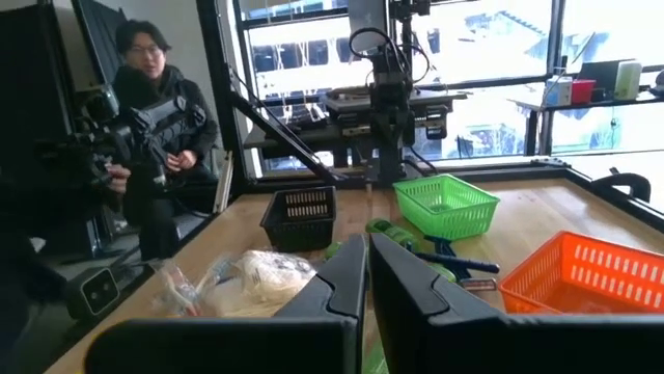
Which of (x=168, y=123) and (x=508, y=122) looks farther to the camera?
(x=508, y=122)

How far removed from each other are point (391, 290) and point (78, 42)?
10.549ft

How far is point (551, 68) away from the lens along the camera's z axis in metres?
3.200

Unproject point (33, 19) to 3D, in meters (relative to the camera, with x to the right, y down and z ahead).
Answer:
(-1.999, -1.087, 2.172)

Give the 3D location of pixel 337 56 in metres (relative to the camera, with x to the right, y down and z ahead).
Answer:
(-0.014, -1.309, 3.394)

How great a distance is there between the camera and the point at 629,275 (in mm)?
336

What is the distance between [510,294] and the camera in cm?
28.6

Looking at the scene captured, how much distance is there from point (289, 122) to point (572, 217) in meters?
0.959

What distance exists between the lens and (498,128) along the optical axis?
11.289 feet

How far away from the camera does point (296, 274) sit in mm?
349

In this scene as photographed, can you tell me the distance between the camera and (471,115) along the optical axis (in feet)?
11.362

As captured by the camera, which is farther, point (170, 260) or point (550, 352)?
point (170, 260)

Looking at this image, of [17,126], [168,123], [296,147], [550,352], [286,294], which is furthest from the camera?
[17,126]

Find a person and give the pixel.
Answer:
[148,87]

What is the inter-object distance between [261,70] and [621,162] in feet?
12.037

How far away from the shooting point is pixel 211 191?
0.811 meters

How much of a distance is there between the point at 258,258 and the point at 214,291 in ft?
0.211

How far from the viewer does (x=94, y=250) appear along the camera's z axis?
230.5cm
